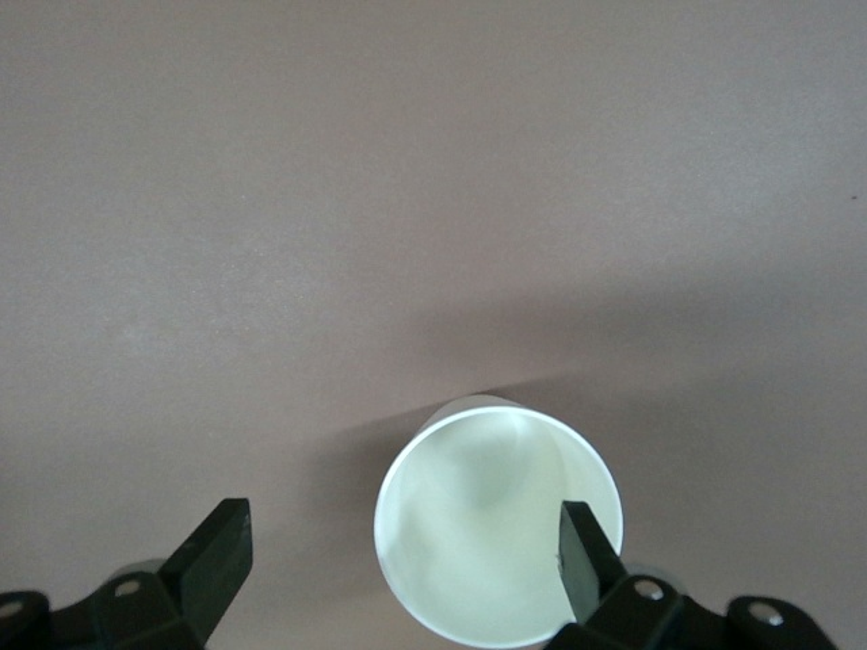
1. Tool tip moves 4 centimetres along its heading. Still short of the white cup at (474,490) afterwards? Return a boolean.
true
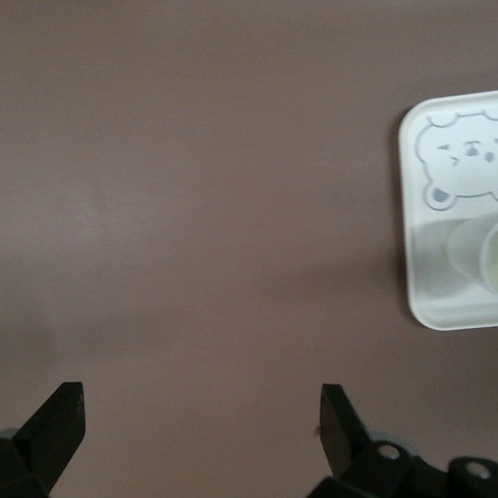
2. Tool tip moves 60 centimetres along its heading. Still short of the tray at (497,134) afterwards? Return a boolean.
false
